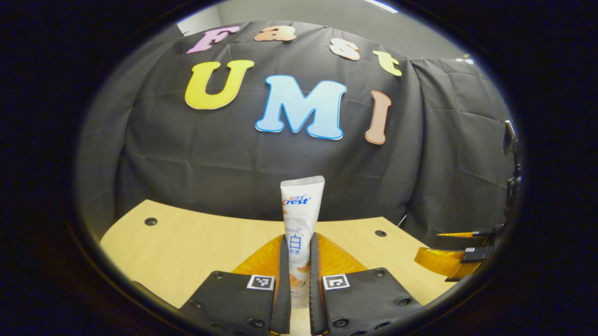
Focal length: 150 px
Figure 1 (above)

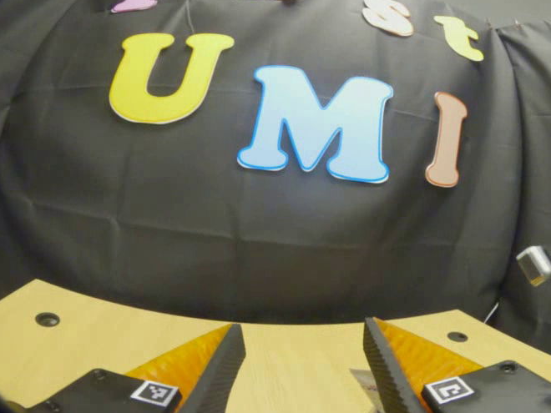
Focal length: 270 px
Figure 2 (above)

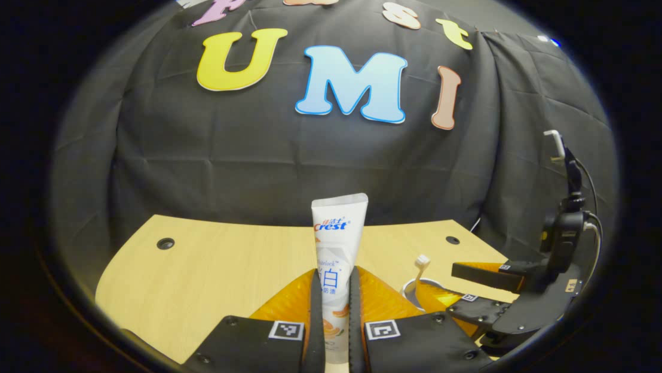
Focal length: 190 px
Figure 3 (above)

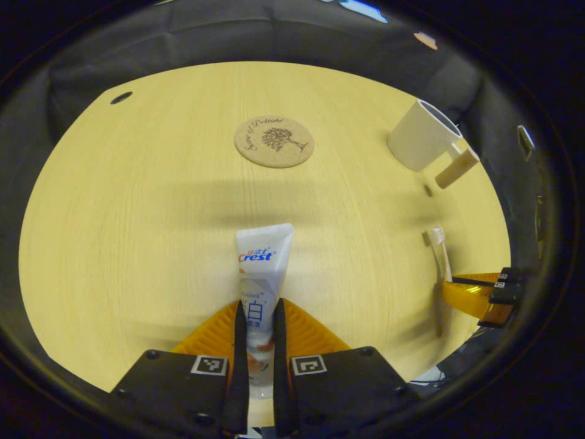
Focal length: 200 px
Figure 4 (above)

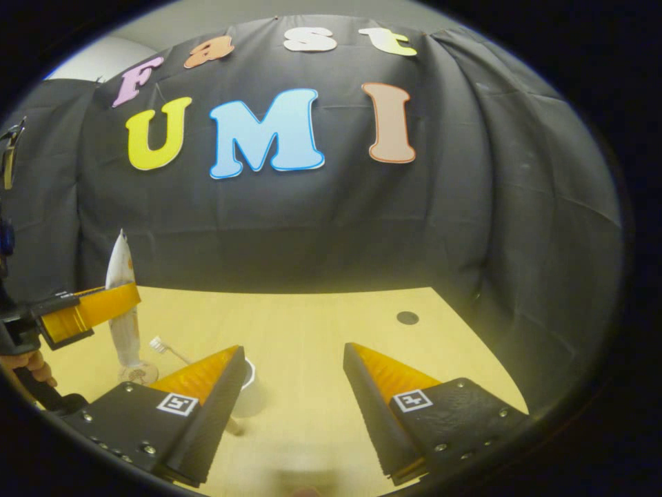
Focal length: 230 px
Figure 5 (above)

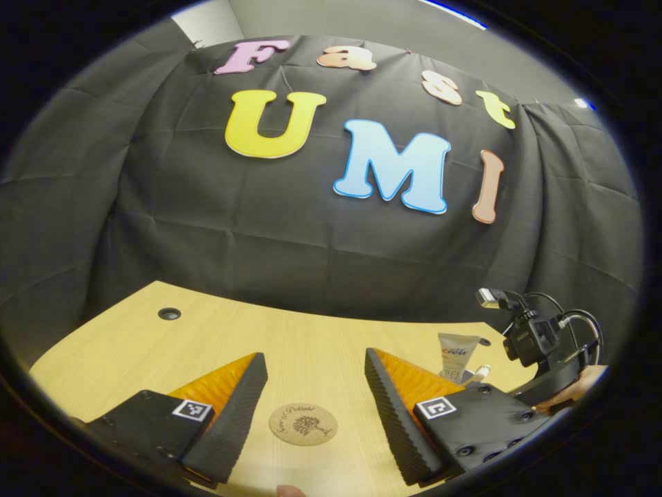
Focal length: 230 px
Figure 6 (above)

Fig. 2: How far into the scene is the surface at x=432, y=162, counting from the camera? Around 72.0 cm.
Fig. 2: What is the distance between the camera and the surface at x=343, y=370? It's roughly 40.0 cm from the lens.
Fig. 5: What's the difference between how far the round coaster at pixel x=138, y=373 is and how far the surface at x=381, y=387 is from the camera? It's 14.6 cm farther away.
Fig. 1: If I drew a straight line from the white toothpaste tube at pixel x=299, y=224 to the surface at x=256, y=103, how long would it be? It's about 67.4 cm.
